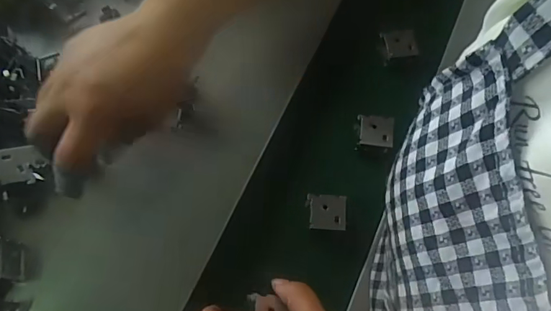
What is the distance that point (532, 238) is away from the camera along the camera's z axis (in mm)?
187

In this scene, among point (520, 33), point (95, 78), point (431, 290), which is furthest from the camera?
point (95, 78)

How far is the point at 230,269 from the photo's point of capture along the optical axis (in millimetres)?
444

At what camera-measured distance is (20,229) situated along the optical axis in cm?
34.7

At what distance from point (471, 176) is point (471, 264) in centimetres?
4.3

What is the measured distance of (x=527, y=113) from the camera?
20.0 cm

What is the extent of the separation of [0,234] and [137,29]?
19.7cm

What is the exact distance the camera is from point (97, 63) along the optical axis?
26.6 cm

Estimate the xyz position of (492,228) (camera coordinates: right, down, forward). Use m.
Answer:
(0.100, 0.034, 0.205)

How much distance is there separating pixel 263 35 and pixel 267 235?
0.686 ft

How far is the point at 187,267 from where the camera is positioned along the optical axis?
0.38m

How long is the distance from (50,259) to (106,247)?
0.137 ft

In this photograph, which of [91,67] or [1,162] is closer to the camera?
[91,67]

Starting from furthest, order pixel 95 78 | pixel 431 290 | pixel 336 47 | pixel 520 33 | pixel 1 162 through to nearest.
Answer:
pixel 336 47, pixel 1 162, pixel 95 78, pixel 431 290, pixel 520 33

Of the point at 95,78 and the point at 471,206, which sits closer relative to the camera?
the point at 471,206

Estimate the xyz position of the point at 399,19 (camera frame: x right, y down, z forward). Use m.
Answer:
(0.121, -0.132, 0.433)

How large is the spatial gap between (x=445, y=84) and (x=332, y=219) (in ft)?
0.52

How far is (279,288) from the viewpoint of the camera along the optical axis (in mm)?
317

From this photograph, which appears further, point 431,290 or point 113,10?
point 113,10

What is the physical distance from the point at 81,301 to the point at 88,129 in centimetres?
15.8

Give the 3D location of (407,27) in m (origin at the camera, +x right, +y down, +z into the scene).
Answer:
(0.130, -0.125, 0.436)

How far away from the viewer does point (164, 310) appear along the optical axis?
359 millimetres

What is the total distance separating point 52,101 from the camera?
0.27 m
